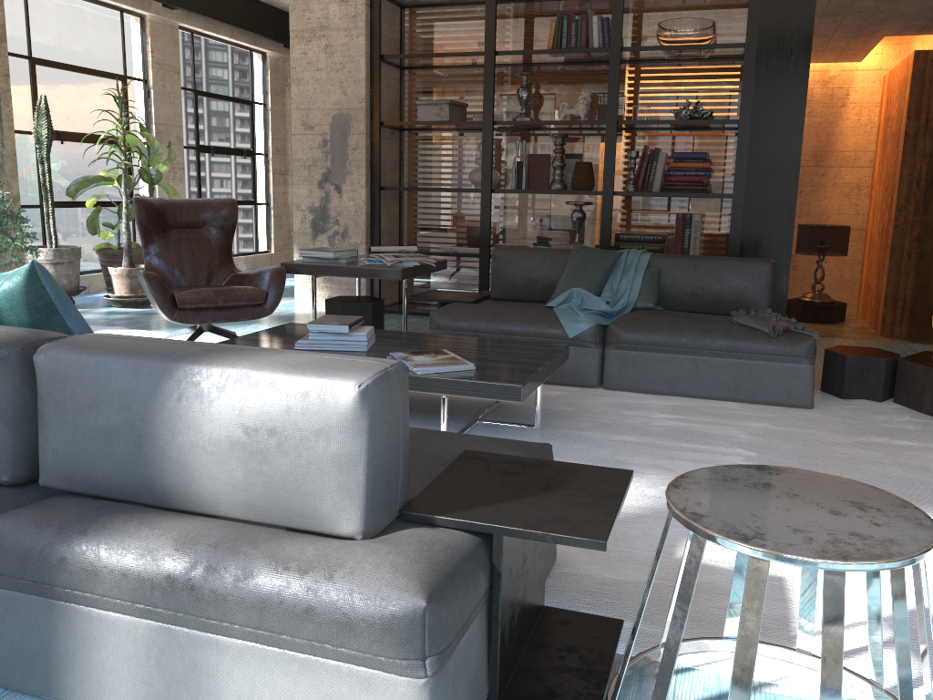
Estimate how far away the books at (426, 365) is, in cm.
331.1
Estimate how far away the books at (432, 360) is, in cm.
331.7
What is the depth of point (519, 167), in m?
6.583
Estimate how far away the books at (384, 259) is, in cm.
493.1
